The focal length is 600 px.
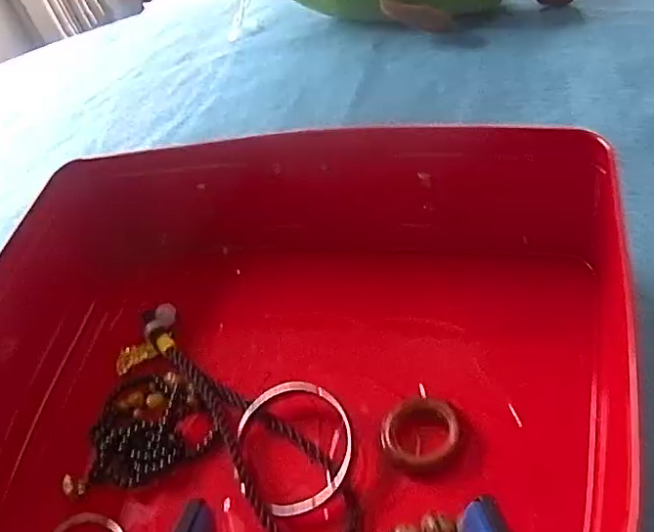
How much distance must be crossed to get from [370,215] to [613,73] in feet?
0.63

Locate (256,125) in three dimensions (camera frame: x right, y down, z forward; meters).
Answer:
(-0.043, -0.088, 0.367)

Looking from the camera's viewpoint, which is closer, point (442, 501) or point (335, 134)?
point (442, 501)

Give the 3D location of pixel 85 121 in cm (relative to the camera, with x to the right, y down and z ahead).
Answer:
(-19.5, -12.2, 45.4)

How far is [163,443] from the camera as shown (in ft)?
0.74

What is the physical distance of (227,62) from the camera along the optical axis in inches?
17.50

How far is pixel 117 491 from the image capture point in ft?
0.73

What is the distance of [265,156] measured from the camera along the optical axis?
0.25 metres

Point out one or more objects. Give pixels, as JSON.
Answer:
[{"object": "red tray", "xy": [619, 374]}]

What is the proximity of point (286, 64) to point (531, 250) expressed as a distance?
0.818 feet

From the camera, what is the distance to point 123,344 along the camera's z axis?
10.86 inches

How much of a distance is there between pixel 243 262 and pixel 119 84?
11.24 inches

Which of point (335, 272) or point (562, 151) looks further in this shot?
point (335, 272)

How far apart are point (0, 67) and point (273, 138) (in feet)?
2.08

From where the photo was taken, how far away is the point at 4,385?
242 mm

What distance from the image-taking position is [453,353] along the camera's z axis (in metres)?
0.23

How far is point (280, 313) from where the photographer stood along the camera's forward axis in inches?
10.39

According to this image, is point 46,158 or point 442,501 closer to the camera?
point 442,501
